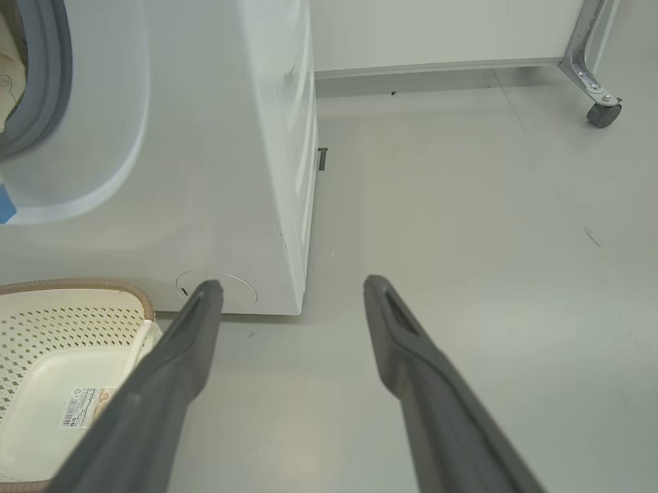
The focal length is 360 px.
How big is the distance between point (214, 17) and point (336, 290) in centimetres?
42.0

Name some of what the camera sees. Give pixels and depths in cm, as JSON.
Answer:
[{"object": "caster wheel", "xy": [600, 113], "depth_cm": 79.6}, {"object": "washing machine", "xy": [222, 126], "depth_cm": 27.3}]

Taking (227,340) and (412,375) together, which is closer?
(412,375)

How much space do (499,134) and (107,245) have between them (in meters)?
0.79

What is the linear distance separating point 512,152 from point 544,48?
30.6 centimetres

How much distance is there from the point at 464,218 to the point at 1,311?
0.73 metres

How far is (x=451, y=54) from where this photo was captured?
2.831ft

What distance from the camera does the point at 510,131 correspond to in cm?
81.8

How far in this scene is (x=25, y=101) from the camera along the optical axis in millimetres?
275

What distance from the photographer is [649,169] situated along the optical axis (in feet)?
2.38

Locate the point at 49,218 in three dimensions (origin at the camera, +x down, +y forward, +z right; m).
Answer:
(-0.031, 0.370, -0.312)

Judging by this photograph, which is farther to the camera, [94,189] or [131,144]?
[94,189]

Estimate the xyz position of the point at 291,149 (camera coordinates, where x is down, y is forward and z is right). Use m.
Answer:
(-0.106, 0.392, -0.042)

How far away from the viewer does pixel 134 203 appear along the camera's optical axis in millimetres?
342

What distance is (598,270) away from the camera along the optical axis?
0.58 metres

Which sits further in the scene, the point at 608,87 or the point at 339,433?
the point at 608,87

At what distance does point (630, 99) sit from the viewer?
0.87 metres

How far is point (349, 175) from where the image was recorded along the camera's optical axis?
0.74 metres
